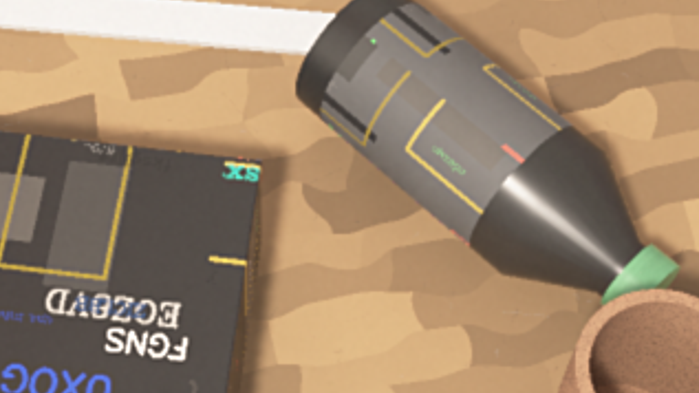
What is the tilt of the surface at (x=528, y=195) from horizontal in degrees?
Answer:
30
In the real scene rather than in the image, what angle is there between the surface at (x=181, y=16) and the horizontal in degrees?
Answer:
0
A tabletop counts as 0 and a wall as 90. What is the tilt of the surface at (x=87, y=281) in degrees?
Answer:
0
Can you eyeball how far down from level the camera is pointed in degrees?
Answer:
61
